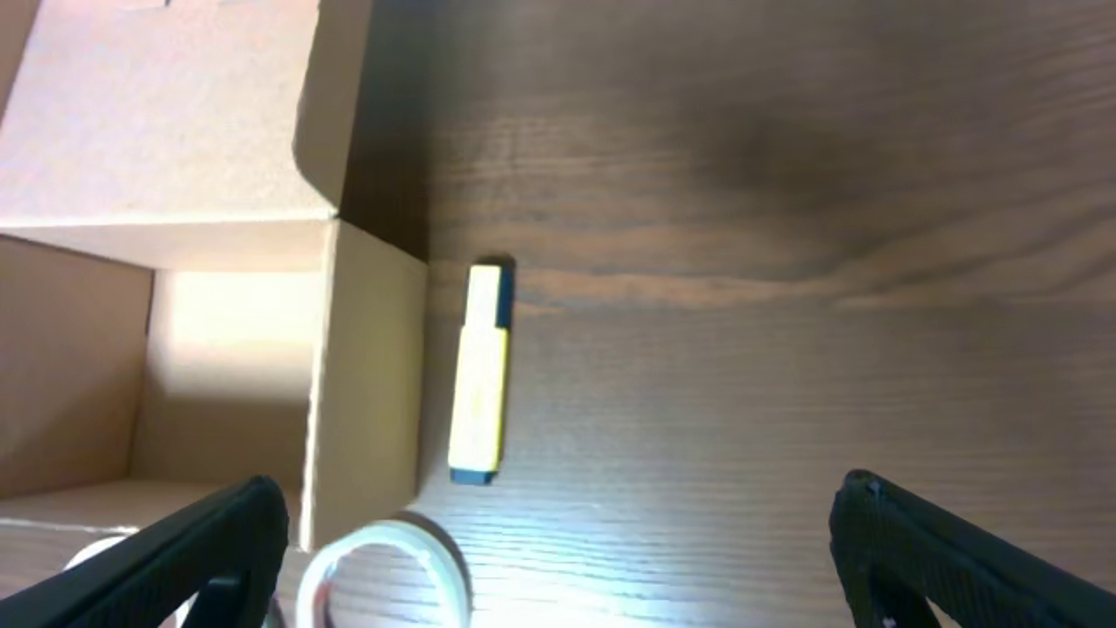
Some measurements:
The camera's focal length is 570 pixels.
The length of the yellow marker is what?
approximately 5 inches
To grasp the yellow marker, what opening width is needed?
approximately 1 inch
